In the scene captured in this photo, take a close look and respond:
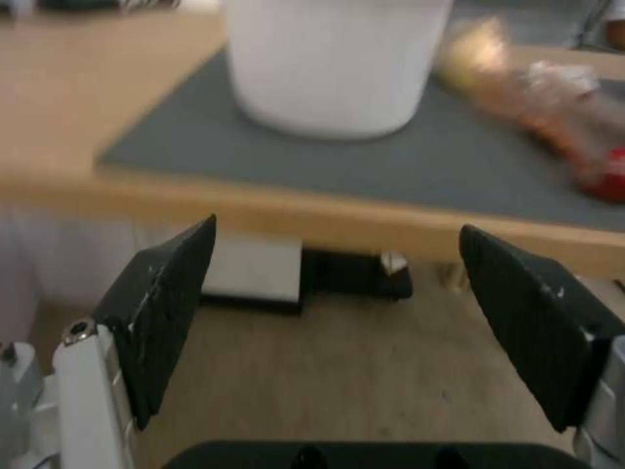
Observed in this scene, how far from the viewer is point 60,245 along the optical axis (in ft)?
3.373

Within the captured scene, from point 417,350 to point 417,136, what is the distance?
0.977 metres

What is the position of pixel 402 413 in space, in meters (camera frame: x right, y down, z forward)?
(0.287, 0.426, 1.002)

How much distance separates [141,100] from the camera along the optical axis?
0.314 metres

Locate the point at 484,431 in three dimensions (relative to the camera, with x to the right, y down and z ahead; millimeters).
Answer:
(535, 458, 976)

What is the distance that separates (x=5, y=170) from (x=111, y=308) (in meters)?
0.229

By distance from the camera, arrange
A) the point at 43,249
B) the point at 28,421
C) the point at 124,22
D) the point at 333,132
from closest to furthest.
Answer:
the point at 28,421, the point at 333,132, the point at 124,22, the point at 43,249

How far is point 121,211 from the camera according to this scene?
22.9cm

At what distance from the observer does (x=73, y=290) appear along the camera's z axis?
1.113 meters

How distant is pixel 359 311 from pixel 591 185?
40.91 inches

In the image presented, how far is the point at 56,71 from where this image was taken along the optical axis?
0.357m

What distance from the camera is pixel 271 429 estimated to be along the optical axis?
0.965 m

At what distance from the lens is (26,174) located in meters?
0.224

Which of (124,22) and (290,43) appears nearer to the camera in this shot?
(290,43)

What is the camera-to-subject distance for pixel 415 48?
25.9 centimetres

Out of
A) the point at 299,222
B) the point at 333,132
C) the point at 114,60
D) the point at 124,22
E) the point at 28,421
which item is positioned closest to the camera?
the point at 28,421

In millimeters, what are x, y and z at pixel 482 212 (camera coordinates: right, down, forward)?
(117, -12, 217)

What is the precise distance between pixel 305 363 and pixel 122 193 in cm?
95.4

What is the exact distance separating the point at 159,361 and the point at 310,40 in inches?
7.93

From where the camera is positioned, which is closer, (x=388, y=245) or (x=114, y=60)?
(x=388, y=245)

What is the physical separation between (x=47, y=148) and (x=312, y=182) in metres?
0.210

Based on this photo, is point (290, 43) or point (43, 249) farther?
point (43, 249)

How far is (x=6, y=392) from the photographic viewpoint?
68 millimetres
